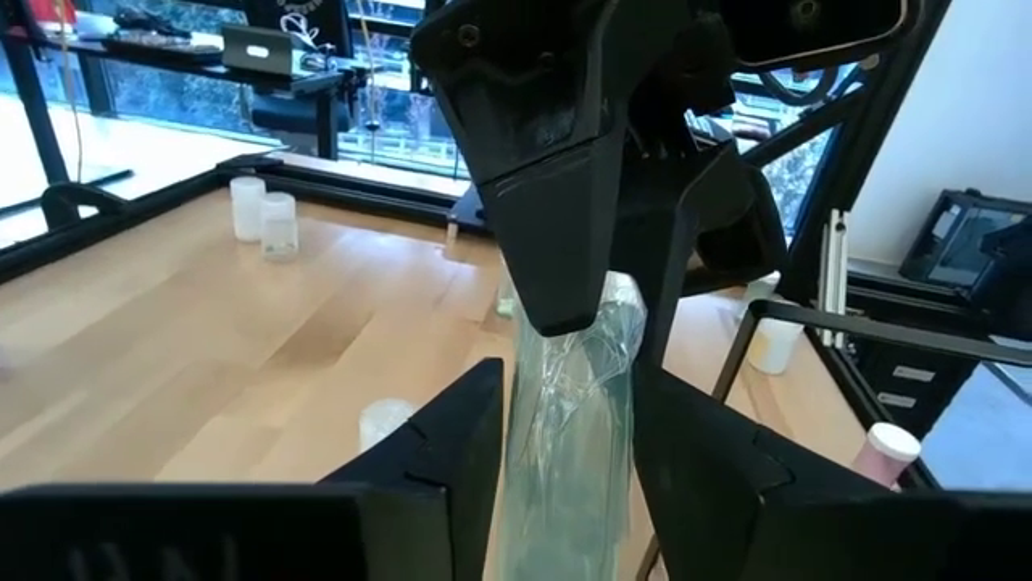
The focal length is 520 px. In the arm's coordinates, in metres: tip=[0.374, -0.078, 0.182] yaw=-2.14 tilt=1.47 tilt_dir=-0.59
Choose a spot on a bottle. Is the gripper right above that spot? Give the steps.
Bottle: at (563, 402)
Spot straight below the gripper: (569, 386)
Gap right in the image ≈ -0.003 m
Gap up in the image ≈ -0.012 m
Image right, in the arm's axes = (cos(yaw), sin(yaw)) = (cos(-2.14), sin(-2.14)) = (-0.539, -0.842)
Image up, in the arm's axes = (-sin(yaw), cos(yaw)) = (0.842, -0.539)
Move = gap right × image right + gap up × image up = -0.003 × (-0.539, -0.842) + (-0.012) × (0.842, -0.539) = (-0.008, 0.009) m
New position = tip + move = (0.374, -0.078) + (-0.008, 0.009) = (0.366, -0.069) m
Distance to move = √((-0.008)² + 0.009²) = 0.012 m
Lined up (within 0.02 m)? 0.012 < 0.02, so yes
